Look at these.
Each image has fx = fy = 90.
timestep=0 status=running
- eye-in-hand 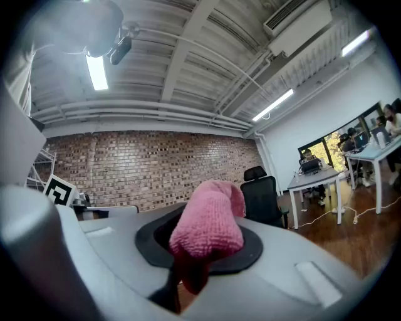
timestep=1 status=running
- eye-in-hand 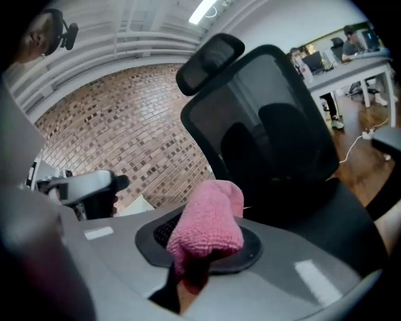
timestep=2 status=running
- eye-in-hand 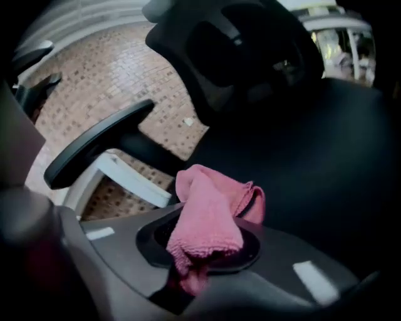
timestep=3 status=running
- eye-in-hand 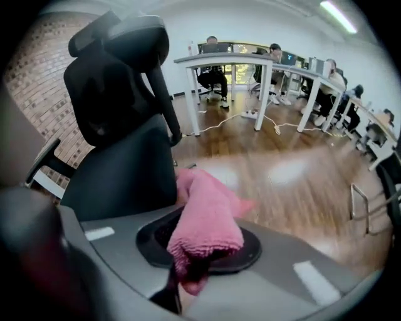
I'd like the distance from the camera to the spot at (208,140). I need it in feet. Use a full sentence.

The z-distance from the camera to the spot at (208,140) is 3.1 feet.

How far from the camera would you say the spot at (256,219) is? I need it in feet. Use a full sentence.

In camera coordinates, the spot at (256,219) has a depth of 1.6 feet.

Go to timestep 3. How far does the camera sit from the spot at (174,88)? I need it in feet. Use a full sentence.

The distance from the camera to the spot at (174,88) is 6.8 feet.

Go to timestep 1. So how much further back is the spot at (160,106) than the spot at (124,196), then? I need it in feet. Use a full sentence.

The depth gap between the spot at (124,196) and the farther spot at (160,106) is 1.2 feet.

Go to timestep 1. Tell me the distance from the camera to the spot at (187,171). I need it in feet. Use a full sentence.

By my estimate, the spot at (187,171) is 3.6 feet from the camera.

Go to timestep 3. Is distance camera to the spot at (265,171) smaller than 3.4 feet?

yes

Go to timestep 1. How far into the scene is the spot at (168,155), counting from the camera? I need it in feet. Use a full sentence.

By my estimate, the spot at (168,155) is 3.3 feet from the camera.

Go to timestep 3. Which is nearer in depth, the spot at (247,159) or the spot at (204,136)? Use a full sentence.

Depth-wise, of the spot at (247,159) and the spot at (204,136), the nearer is the spot at (247,159).

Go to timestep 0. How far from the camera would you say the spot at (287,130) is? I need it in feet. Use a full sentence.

The distance from the camera to the spot at (287,130) is 7.7 feet.

